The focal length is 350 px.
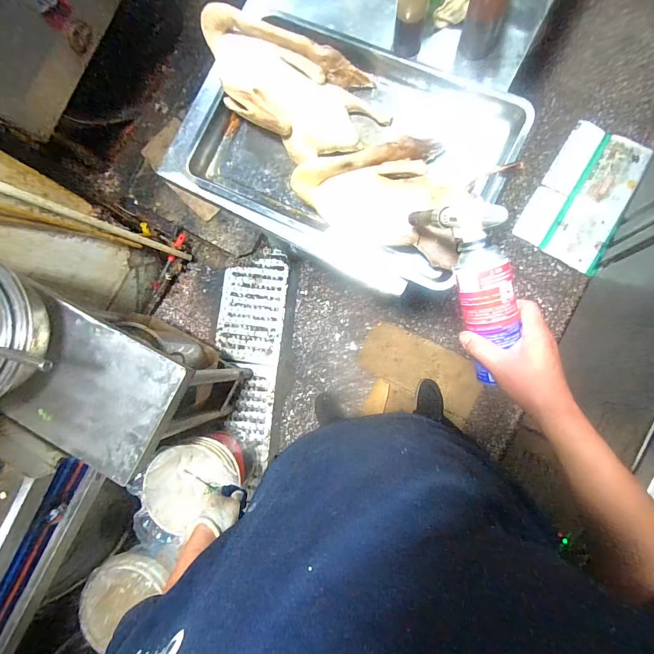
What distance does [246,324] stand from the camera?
1545 mm

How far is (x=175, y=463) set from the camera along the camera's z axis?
1.26m

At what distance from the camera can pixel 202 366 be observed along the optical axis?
1.25m

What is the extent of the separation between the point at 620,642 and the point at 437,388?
1.10 meters

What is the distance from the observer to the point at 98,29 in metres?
1.41

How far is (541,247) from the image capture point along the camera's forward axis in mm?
1385

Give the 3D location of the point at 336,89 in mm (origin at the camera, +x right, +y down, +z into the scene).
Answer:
(22, -476, 718)

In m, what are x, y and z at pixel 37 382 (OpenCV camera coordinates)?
(-0.695, 0.137, 0.887)

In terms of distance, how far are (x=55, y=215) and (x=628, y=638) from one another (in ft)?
4.82

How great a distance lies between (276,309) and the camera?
152.9cm

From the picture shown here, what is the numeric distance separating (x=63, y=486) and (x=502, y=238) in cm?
164.1

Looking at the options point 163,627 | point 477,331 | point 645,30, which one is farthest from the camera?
point 645,30

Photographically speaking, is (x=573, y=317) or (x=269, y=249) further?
(x=269, y=249)

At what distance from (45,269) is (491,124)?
1.31m

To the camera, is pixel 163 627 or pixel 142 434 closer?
pixel 163 627

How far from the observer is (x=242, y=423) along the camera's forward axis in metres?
1.50

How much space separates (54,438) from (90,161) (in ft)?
4.32

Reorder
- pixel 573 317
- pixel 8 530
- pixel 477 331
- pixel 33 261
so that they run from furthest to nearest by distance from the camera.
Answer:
pixel 573 317
pixel 33 261
pixel 8 530
pixel 477 331

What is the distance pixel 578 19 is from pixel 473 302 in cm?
194.0

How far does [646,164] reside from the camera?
1324 mm

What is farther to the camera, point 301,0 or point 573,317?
point 573,317

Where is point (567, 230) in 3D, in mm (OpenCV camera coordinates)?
(966, -381, 1371)

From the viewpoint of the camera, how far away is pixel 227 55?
2.204 feet
